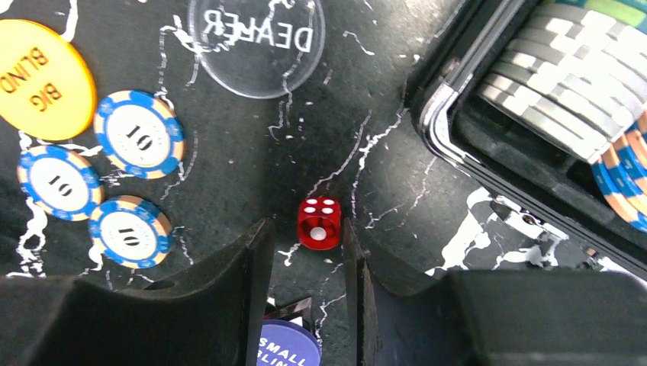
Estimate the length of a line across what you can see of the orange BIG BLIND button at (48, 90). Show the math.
Real span ≈ 4.8 cm
Opposite edges: (48, 28), (48, 139)
Apparent span = 139 − 28 = 111 px
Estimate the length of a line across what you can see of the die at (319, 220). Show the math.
Real span ≈ 2.4 cm
Opposite edges: (319, 197), (319, 250)
Apparent span = 250 − 197 = 53 px
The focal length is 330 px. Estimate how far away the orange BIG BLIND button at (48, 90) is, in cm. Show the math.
Distance = focal length × real span ÷ apparent span = 330 × 4.8 ÷ 111 = 14.3 cm
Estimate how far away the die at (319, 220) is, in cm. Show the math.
Distance = focal length × real span ÷ apparent span = 330 × 2.4 ÷ 53 = 14.9 cm
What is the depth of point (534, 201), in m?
0.106
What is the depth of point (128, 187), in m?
0.159
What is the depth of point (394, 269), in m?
0.085
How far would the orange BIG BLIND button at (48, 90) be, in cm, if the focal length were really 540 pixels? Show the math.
Distance = focal length × real span ÷ apparent span = 540 × 4.8 ÷ 111 = 23.4 cm
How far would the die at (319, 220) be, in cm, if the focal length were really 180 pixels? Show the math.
Distance = focal length × real span ÷ apparent span = 180 × 2.4 ÷ 53 = 8.2 cm
